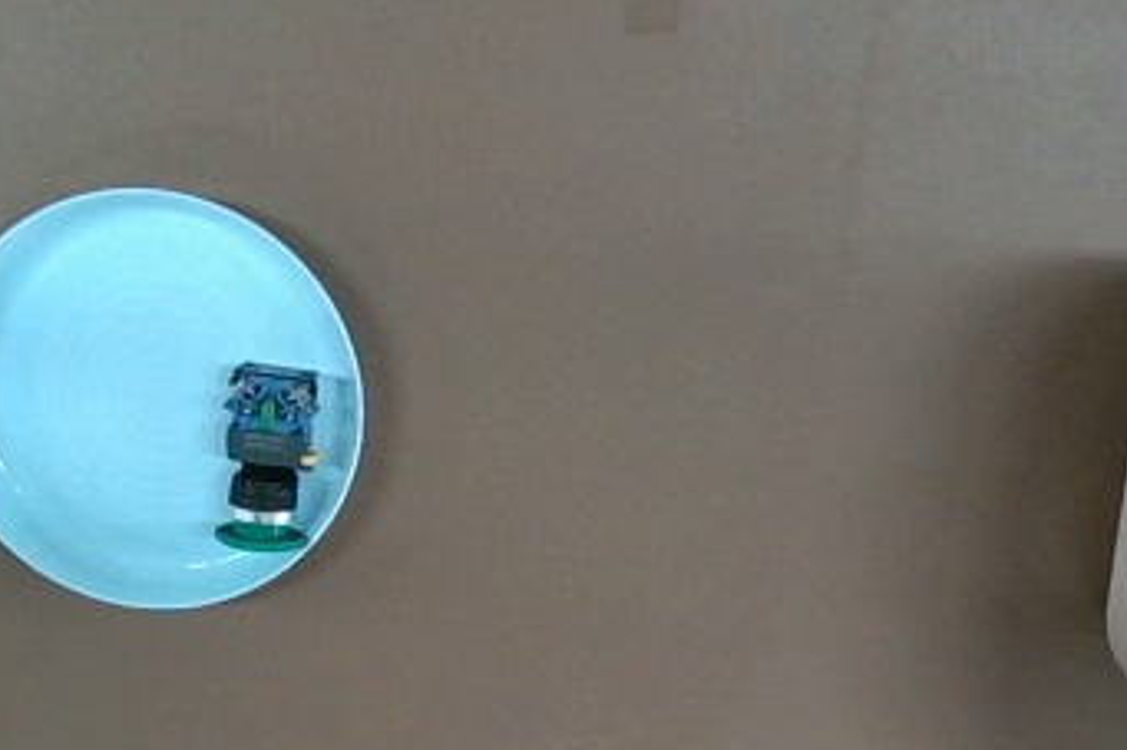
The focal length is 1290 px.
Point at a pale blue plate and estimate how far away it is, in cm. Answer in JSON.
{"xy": [100, 325], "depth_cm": 56.1}
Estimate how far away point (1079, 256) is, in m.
0.559
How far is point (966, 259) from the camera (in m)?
0.559
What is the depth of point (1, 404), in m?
0.567
